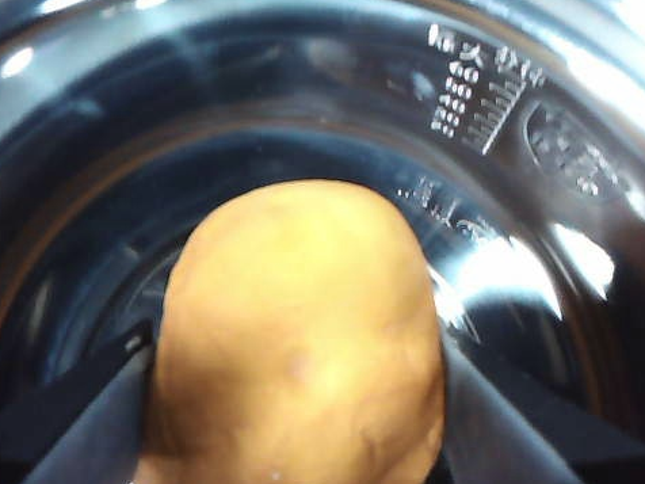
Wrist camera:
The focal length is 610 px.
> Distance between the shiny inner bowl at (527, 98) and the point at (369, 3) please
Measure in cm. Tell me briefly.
roughly 4.1 centimeters
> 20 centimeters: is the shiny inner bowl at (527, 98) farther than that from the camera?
no
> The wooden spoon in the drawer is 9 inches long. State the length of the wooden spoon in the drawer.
The wooden spoon is 9 inches long.
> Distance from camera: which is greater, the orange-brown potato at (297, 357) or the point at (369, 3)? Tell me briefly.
Probably the point at (369, 3).
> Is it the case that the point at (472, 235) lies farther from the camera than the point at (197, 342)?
yes
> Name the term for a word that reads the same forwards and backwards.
A word that reads the same both ways is called a palindrome.
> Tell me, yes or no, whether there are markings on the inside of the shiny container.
Yes, there are markings.
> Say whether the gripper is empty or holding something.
The gripper is holding something between its fingers.
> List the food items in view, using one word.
Potato
